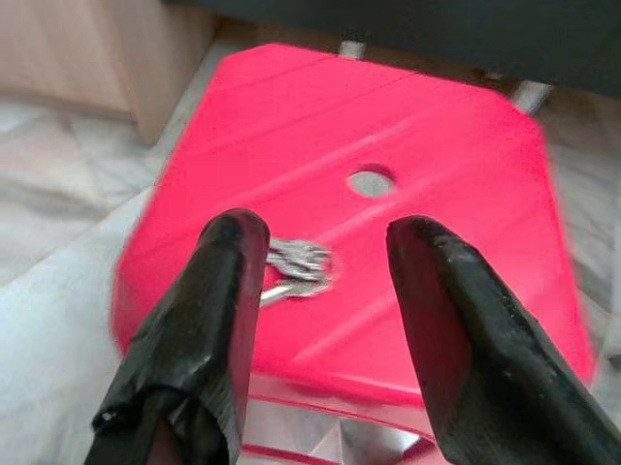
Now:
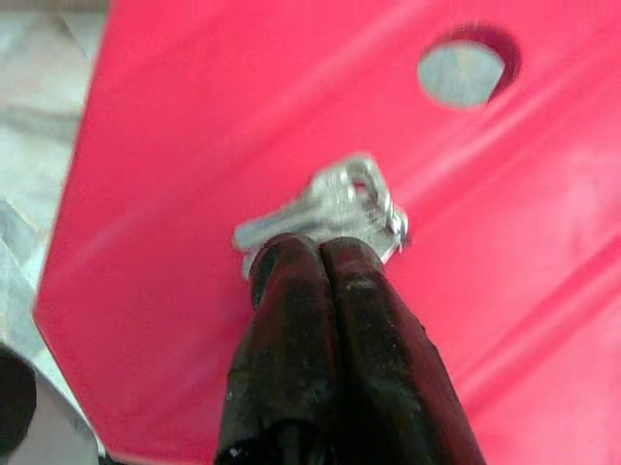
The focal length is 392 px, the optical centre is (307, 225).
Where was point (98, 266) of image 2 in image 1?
[195, 233]
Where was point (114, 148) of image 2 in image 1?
[207, 184]
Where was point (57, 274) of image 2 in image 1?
[172, 234]
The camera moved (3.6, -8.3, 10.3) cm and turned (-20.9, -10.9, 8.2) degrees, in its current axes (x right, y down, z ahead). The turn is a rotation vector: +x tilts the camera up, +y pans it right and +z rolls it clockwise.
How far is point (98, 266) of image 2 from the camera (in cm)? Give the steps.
In image 1: (195, 233)
Lens distortion: small
Corrected for the turn = (195, 233) rotated by (20.9, 10.9, -8.2) degrees = (261, 98)
Shift in y = 98 - 266 = -168 px
Pixels from centre = 98 - 225 = -127 px
Depth = (focal length * move down - pixels from centre * move ahead) / shift = (392 * (-8.3) - (-127) * 10.3) / (-168) = (-3253.6 - (-1308.1)) / (-168) = -1945.5 / (-168) = 11.6 cm
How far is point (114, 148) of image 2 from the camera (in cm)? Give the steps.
In image 1: (207, 184)
Lens distortion: small
Corrected for the turn = (207, 184) rotated by (20.9, 10.9, -8.2) degrees = (262, 42)
Shift in x = 262 - 114 = 148 px
Pixels from centre = 262 - 307 = -45 px
Depth = (focal length * move right - pixels from centre * move ahead) / shift = (392 * 3.6 - (-45) * 10.3) / 148 = (1411.2 - (-463.5)) / 148 = 1874.7 / 148 = 12.7 cm
